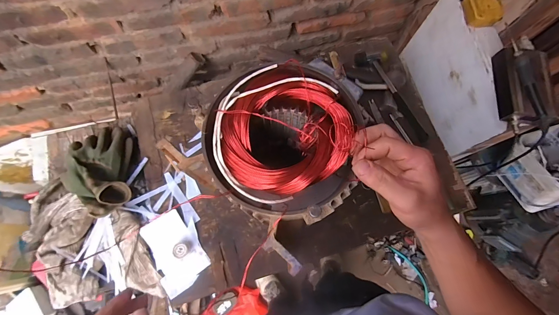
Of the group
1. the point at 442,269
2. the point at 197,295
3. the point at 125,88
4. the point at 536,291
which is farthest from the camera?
the point at 536,291

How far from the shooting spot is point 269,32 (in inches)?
34.21

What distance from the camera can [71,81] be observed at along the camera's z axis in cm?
87.7

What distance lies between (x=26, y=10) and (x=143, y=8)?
243mm

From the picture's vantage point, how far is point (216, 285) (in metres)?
0.57

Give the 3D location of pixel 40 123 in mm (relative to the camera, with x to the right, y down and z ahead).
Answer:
(-895, -129, 1041)

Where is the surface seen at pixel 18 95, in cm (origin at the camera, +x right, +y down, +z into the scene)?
(-81.1, -19.3, 86.4)

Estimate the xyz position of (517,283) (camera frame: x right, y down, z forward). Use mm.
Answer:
(1074, 568, 1257)

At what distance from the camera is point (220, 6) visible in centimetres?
73.4

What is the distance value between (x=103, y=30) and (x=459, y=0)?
0.86 m

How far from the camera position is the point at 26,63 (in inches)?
30.12

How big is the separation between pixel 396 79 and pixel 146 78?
775mm

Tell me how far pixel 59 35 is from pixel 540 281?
2.02m

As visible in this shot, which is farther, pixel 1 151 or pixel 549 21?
pixel 1 151

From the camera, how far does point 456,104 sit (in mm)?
677

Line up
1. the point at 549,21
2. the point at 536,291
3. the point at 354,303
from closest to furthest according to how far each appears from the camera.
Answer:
1. the point at 354,303
2. the point at 549,21
3. the point at 536,291

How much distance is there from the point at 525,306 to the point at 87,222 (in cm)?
71.8

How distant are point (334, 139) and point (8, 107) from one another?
111.9 centimetres

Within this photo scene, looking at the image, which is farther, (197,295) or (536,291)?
(536,291)

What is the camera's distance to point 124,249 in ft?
1.91

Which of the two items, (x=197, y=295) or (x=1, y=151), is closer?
(x=197, y=295)

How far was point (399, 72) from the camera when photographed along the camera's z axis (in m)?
0.66

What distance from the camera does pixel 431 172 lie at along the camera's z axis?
279 mm
